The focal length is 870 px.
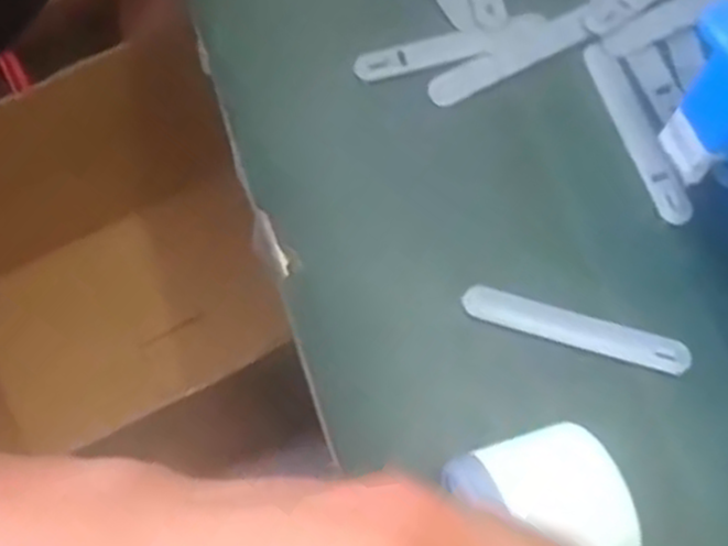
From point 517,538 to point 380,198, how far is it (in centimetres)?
20.3

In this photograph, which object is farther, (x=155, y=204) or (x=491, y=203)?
(x=155, y=204)

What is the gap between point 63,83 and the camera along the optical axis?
0.66 m

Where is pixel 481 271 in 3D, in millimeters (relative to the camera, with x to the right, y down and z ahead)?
(51, -1, 381)

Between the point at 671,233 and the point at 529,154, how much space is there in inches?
2.78

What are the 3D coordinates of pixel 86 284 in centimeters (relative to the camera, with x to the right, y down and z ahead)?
(-27.9, 1.2, 85.9)

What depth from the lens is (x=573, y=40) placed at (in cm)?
41.4

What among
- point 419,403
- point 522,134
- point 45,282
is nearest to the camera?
point 419,403

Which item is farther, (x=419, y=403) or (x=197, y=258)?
(x=197, y=258)

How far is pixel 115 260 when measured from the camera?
86.1 cm

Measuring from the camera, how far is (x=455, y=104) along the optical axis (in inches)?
15.94

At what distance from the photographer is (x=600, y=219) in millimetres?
388

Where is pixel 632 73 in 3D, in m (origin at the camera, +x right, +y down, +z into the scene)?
(0.124, -0.092, 0.407)

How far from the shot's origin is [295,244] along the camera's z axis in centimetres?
38.2

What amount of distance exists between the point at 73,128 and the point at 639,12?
0.47 meters

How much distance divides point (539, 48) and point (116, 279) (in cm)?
57.9

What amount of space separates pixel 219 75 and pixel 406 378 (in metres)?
0.17

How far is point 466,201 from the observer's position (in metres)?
0.39

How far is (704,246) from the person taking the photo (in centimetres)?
38.5

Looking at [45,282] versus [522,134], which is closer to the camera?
[522,134]

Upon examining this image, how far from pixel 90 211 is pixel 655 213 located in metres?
0.57

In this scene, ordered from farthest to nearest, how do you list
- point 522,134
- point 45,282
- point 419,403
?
point 45,282, point 522,134, point 419,403

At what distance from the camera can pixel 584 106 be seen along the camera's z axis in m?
0.40
